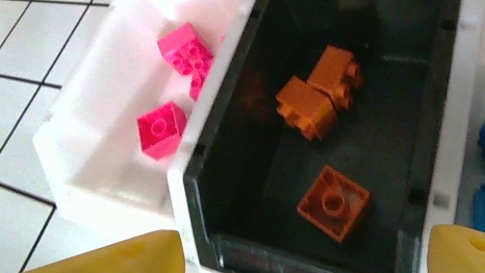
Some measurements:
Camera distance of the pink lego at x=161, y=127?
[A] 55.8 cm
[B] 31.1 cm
B
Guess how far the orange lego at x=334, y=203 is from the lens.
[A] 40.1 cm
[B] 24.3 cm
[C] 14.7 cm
B
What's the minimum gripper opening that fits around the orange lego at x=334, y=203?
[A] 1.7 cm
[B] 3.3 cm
B
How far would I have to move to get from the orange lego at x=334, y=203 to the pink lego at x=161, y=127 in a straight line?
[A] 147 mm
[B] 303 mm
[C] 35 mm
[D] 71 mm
A
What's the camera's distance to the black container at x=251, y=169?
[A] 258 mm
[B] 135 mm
A
